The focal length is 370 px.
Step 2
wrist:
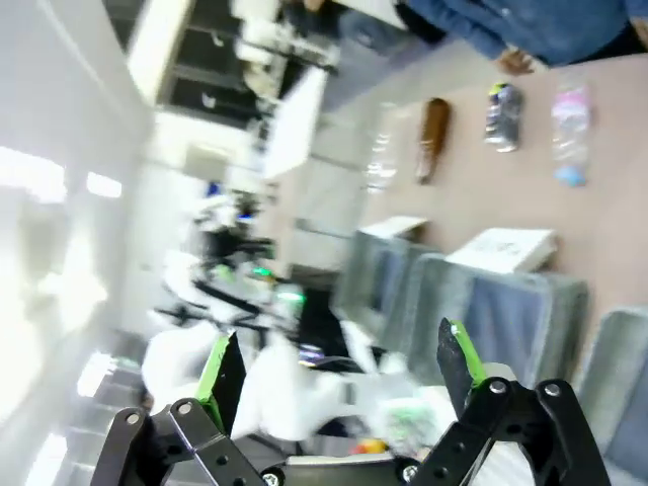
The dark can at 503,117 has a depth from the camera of 2 ft.
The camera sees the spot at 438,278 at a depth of 2 ft.
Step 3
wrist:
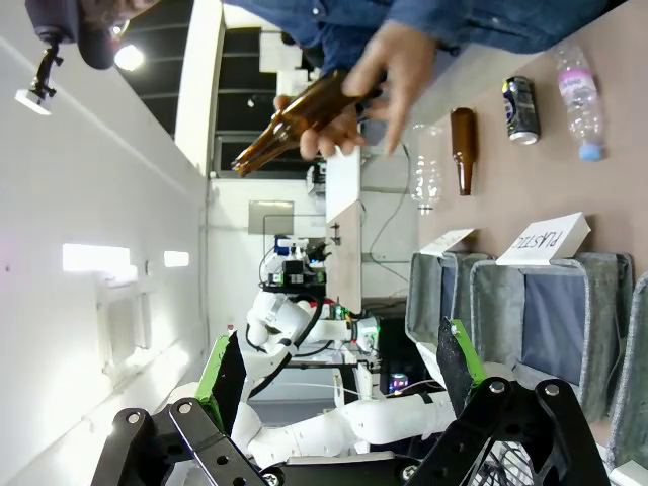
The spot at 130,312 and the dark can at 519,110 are 10 ft apart.
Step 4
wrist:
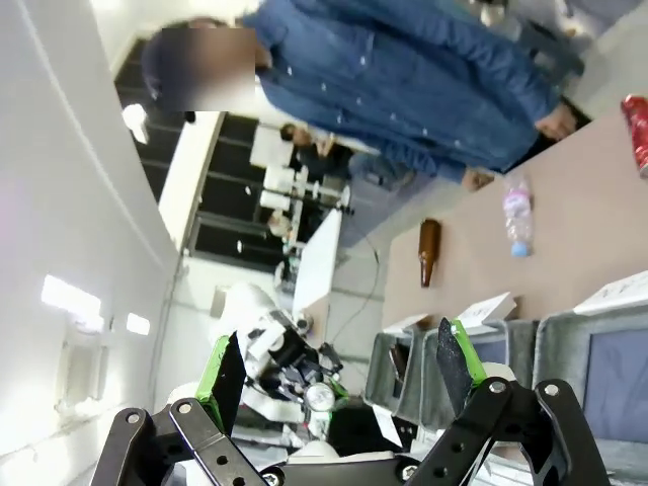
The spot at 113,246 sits 10 ft from the camera.
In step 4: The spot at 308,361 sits 2 ft from the camera.
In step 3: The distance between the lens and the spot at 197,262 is 17 ft.
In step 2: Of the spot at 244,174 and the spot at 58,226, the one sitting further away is the spot at 244,174.
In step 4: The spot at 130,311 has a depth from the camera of 12 ft.
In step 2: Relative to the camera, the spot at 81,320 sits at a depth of 11 ft.
